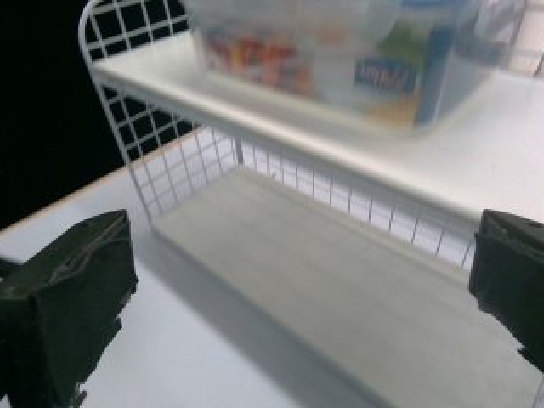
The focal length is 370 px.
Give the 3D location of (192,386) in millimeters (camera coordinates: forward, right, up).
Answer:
(302, -65, -151)

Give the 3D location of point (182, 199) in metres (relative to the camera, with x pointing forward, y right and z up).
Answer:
(0.489, -0.118, 0.005)

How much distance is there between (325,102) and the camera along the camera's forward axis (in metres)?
0.206

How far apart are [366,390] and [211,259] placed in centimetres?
19.1

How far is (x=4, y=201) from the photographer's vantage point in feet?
3.743

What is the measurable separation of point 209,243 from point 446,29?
30.9 cm

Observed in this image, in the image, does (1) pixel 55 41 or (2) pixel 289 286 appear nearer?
(2) pixel 289 286

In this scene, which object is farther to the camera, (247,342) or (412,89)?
(247,342)

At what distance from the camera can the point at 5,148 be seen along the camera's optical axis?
109.7cm

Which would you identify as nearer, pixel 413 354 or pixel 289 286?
pixel 413 354

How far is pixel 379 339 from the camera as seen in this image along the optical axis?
0.302 metres

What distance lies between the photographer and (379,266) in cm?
35.7

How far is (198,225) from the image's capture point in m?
0.428

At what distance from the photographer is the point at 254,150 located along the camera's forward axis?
50.7cm

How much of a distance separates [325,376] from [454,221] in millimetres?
203

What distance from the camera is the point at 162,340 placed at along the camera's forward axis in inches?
13.24

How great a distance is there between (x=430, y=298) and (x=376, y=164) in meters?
0.206
